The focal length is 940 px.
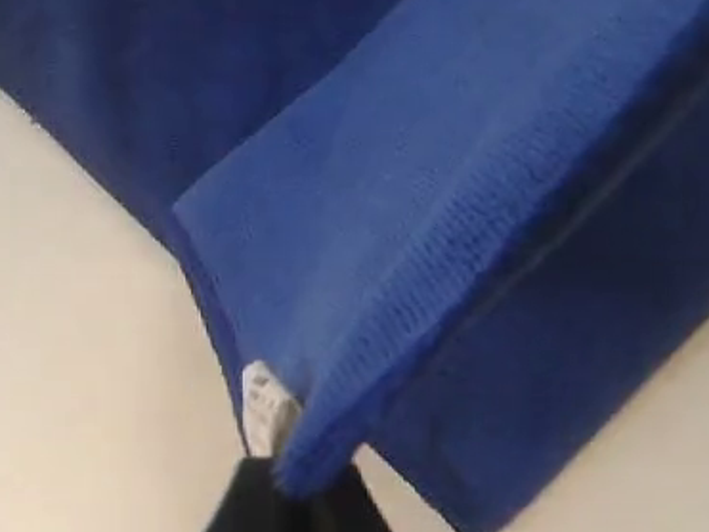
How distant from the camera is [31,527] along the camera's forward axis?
30.2cm

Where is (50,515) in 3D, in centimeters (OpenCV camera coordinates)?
(-10.0, 8.2, 30.3)

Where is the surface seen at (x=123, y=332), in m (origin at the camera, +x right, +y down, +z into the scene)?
(-0.077, 0.022, 0.307)

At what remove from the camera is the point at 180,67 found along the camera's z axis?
0.30m

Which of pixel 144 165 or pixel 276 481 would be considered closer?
pixel 276 481

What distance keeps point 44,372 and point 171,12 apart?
0.12 meters

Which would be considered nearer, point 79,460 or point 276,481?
point 276,481

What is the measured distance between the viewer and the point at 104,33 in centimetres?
29.3

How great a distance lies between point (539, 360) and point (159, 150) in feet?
0.48

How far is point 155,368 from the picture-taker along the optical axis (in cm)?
30.9

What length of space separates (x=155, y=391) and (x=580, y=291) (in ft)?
0.48

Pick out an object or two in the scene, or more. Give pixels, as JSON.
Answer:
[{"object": "small white label", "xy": [268, 404]}]

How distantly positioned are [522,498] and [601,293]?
0.07 metres

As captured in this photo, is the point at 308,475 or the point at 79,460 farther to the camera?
the point at 79,460

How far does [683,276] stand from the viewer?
0.33m

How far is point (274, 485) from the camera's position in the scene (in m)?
0.10

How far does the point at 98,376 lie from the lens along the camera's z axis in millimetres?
305

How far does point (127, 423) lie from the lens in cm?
30.7
